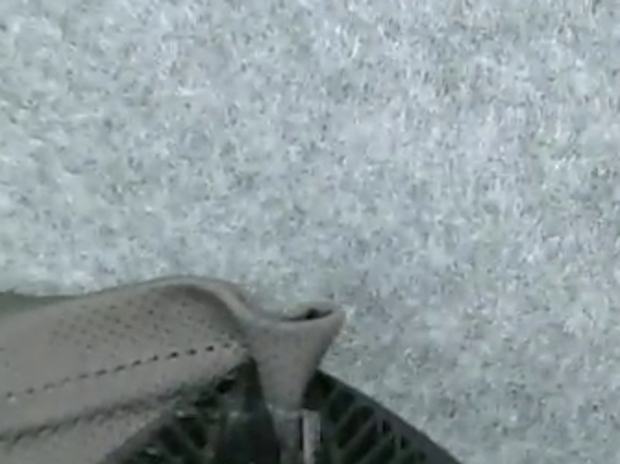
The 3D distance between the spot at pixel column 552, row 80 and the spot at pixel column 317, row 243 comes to 56 millimeters.
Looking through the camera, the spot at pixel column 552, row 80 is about 162 millimeters away.
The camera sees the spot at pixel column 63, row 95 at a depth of 148 millimeters.
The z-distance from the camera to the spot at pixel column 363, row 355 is 153 millimeters.
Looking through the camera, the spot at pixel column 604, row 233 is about 162 millimeters away.
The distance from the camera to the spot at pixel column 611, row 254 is 162 millimeters.
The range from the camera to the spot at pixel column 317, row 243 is 153 millimeters.
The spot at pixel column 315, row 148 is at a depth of 154 millimeters.
